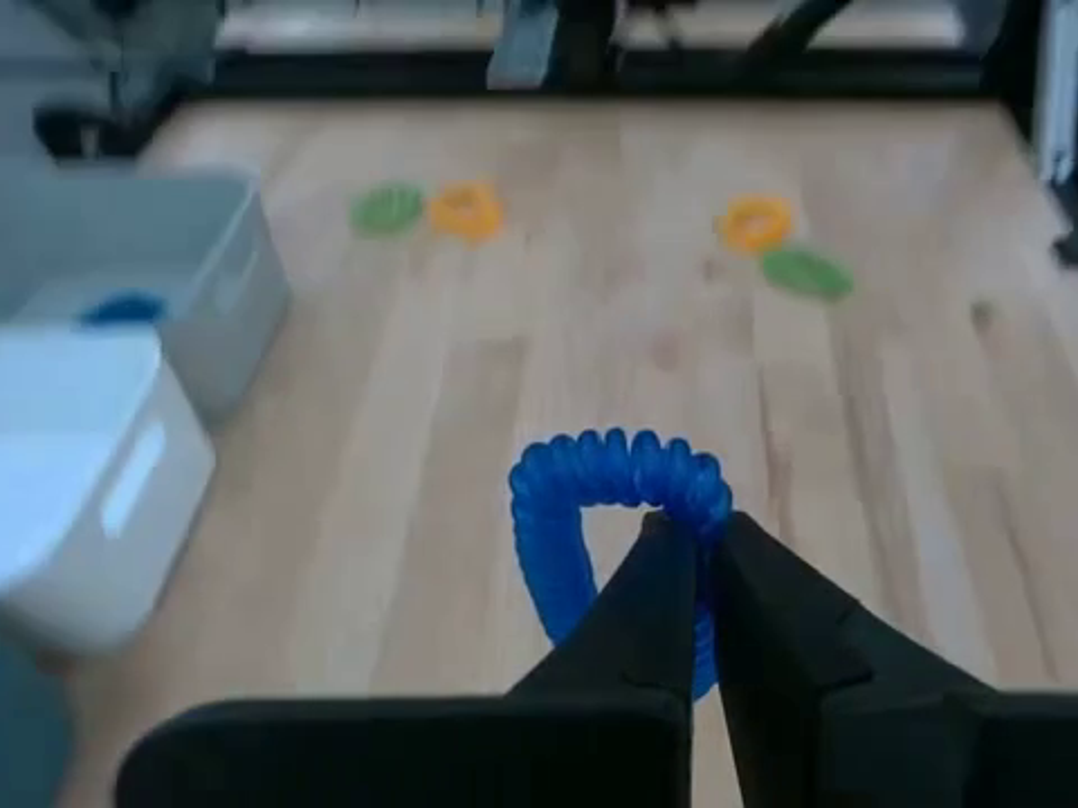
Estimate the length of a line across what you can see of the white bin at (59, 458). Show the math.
Physical size: about 14.9 cm
Edge pixels: (57, 331), (57, 647)
Apparent size = 647 - 331 = 316 px
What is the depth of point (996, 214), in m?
0.52
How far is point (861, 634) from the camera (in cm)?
6.7
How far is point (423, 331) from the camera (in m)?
0.46
